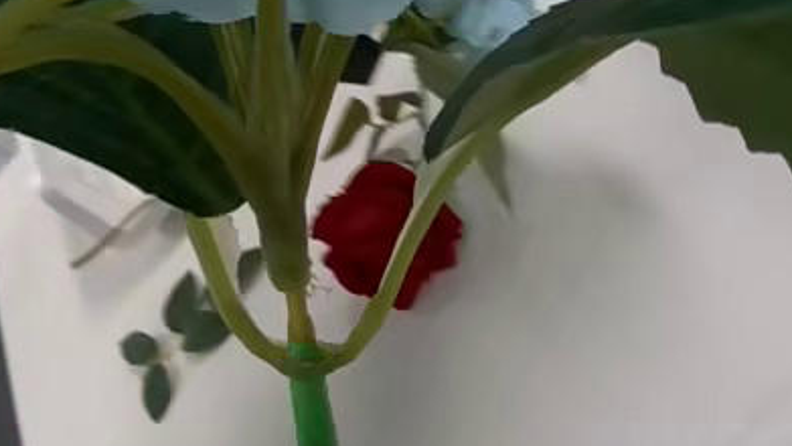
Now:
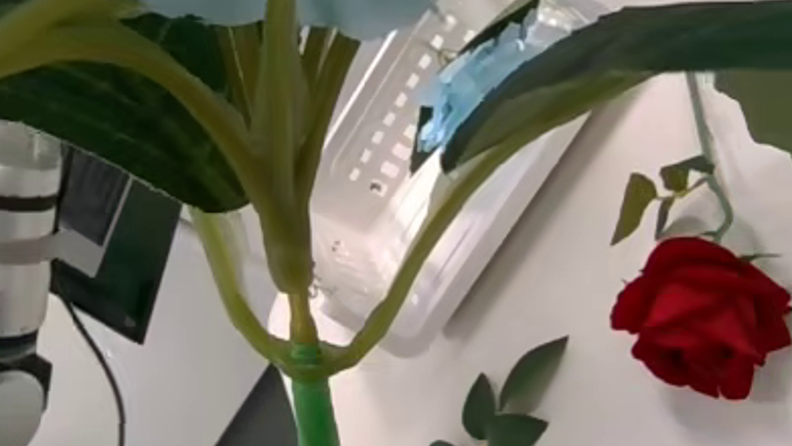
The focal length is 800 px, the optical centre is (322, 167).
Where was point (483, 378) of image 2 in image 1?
[189, 274]
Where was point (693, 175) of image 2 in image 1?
[405, 108]
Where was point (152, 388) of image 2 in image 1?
out of view
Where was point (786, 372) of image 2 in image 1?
[447, 289]
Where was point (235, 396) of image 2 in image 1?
out of view
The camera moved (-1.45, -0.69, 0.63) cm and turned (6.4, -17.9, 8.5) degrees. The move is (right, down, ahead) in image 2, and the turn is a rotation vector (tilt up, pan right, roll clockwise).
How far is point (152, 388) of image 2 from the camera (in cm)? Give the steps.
In image 1: out of view, so can't triangulate
Estimated depth ~ 284.3 cm
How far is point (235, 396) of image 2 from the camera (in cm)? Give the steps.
In image 1: out of view, so can't triangulate
Estimated depth ~ 295.1 cm
